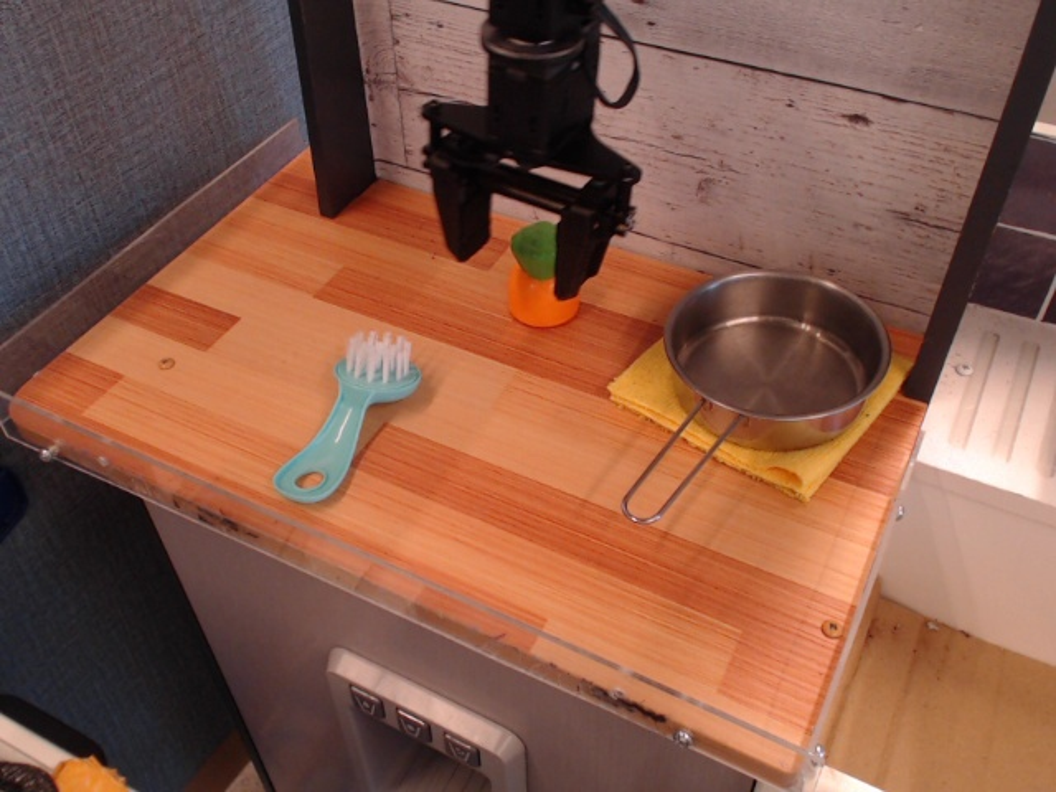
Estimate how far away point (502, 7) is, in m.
0.371
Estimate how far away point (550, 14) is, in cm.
36.4
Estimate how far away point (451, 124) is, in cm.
42.2
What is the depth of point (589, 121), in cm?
43.0
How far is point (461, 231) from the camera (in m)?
0.453
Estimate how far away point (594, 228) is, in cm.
41.0
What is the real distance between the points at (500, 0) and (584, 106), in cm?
6.5
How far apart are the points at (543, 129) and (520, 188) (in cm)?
3.7
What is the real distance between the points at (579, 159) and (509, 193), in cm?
3.9
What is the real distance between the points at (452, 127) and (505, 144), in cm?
2.8
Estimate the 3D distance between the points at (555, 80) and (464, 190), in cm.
7.4
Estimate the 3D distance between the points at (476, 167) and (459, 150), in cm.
1.0
